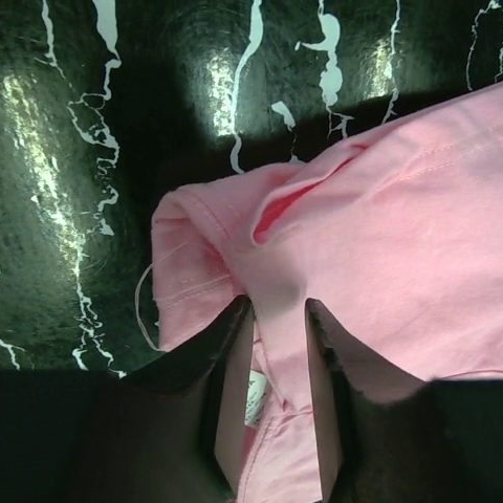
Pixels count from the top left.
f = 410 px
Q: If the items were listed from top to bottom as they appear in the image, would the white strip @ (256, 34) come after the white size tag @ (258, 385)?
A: no
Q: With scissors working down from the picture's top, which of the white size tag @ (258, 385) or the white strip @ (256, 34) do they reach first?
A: the white strip
